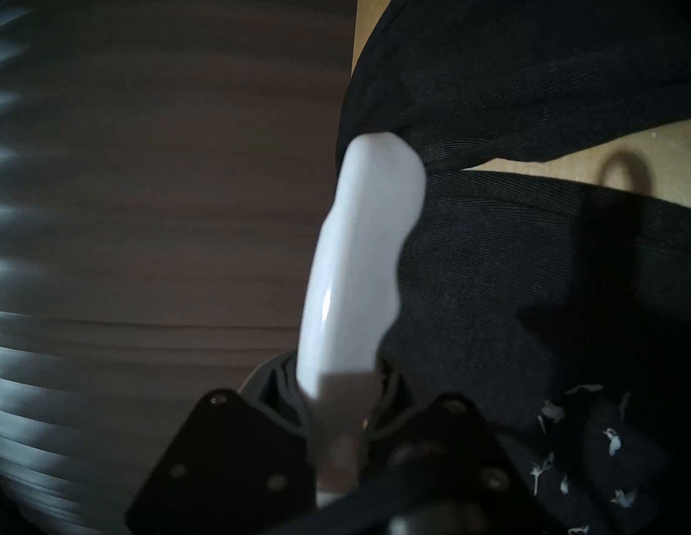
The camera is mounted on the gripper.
* **point <544, 225> depth:** 13 cm
* **the handle at <356, 258> depth:** 8 cm
* **point <104, 471> depth:** 112 cm
* **point <265, 262> depth:** 112 cm
* **point <89, 26> depth:** 71 cm
